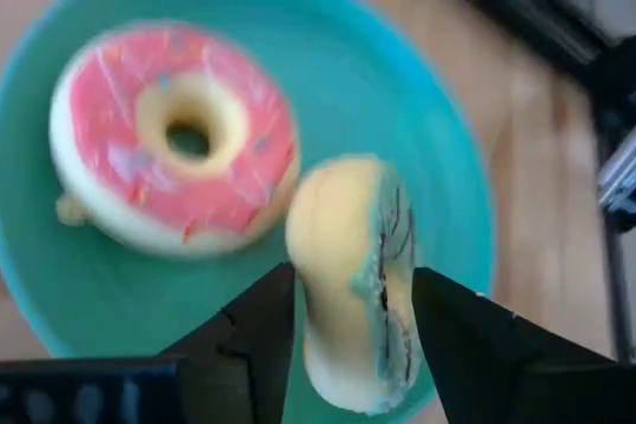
- lens-to-donut at (158,78) distance: 0.126 metres
- the green plate at (111,300) offset from fingertips: left 0.077 metres, down 0.010 metres, forward 0.005 metres
- the donut at (158,78) up/down offset (gripper frame): up 0.055 metres
